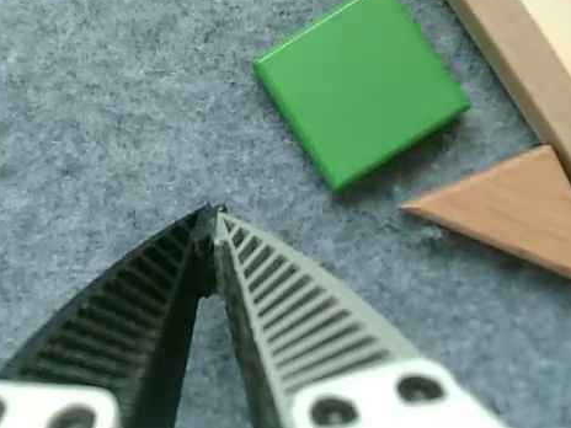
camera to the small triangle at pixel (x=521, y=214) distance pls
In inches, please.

4.6 inches

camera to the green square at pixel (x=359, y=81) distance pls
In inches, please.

4.8 inches

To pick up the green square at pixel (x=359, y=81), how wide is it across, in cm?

3.5 centimetres

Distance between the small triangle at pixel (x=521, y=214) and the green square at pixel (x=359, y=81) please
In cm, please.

4.4 centimetres

